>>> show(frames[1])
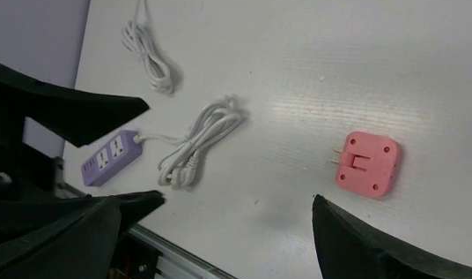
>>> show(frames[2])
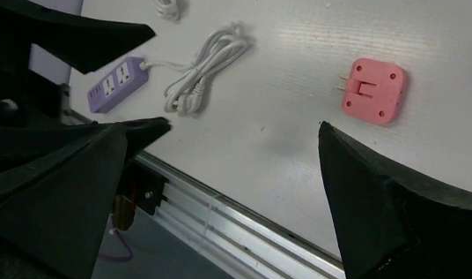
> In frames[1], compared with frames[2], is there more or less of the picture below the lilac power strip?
less
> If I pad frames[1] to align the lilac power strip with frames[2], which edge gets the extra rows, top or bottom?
bottom
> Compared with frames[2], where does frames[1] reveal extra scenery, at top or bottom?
top
